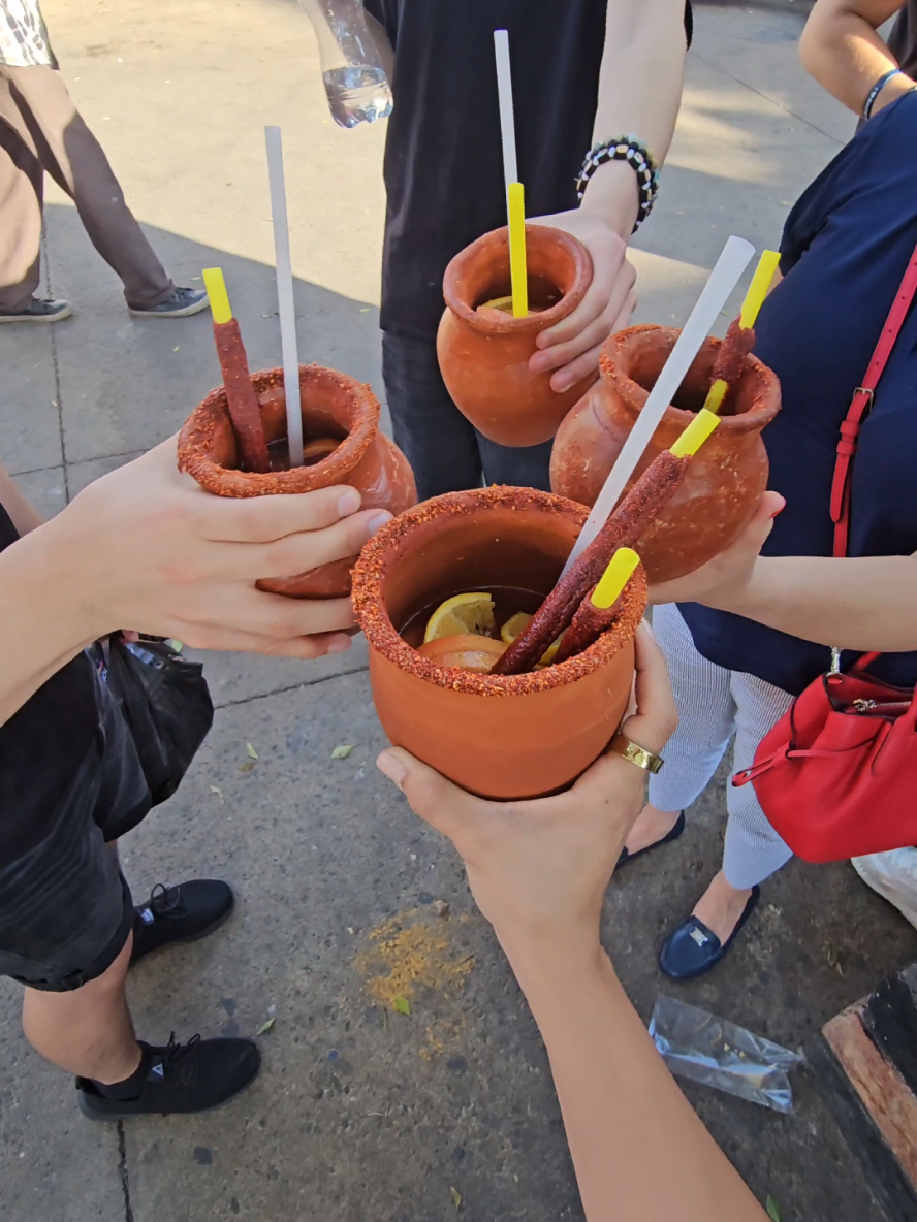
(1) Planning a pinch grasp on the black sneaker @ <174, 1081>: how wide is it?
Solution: 10 cm
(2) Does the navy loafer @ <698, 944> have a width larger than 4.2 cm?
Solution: yes
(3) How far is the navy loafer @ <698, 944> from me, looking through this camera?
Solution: 168 cm
